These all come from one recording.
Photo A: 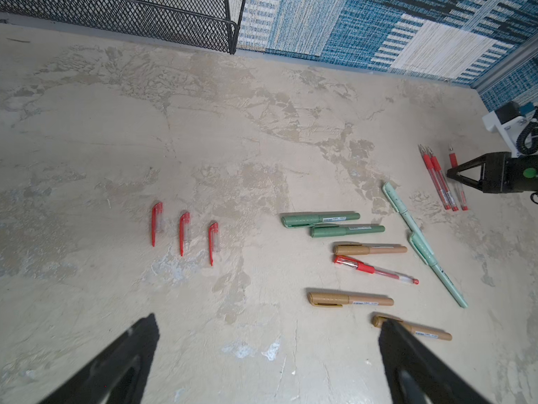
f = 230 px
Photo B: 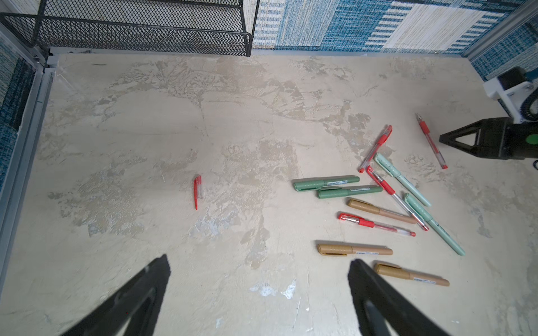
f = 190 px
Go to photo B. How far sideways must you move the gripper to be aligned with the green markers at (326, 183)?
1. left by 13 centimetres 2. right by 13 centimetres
2
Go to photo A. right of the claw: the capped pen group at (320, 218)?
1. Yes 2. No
1
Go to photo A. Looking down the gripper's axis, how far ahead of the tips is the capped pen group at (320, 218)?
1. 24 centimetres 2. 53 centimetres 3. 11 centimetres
1
